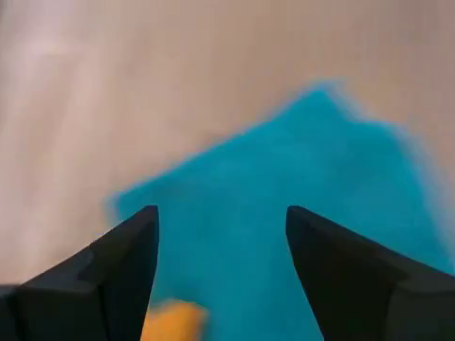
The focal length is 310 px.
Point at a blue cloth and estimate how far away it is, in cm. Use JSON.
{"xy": [324, 161], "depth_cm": 15.4}
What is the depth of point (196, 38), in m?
0.19
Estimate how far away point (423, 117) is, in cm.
14.7
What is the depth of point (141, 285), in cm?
9.1
